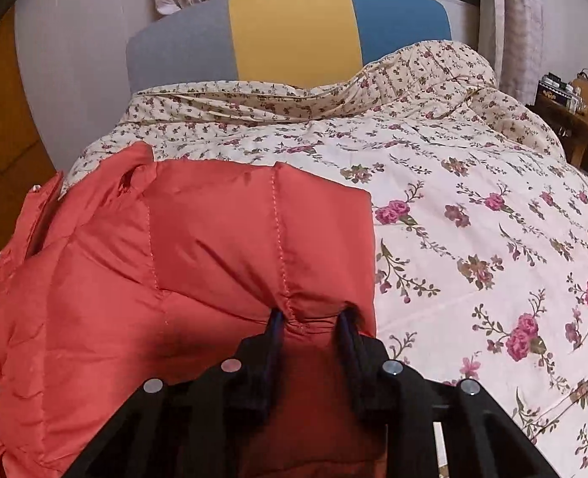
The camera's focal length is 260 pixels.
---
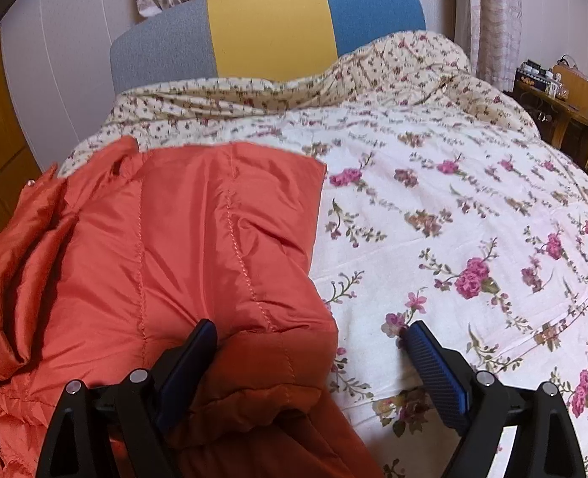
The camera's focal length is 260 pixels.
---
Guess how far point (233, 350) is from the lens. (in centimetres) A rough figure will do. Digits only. 9
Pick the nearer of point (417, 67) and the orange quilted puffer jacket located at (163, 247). orange quilted puffer jacket located at (163, 247)
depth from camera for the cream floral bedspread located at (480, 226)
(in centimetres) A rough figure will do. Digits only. 14
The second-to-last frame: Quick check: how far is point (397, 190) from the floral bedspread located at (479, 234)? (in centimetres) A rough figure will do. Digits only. 7
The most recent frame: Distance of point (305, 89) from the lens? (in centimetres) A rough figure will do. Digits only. 63
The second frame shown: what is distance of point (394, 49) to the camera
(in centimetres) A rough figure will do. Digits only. 64
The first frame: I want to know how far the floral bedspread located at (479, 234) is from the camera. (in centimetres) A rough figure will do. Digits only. 14
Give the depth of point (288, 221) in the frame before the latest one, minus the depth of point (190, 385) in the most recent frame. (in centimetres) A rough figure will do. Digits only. 4
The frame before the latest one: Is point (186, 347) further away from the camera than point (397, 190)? no
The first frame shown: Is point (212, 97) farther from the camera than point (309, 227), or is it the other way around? point (212, 97)
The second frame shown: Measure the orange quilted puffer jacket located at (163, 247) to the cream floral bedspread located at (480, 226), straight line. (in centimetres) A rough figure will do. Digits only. 19
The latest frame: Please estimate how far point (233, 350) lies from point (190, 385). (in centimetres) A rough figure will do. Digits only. 2
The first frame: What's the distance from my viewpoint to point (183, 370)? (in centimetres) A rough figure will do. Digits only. 10
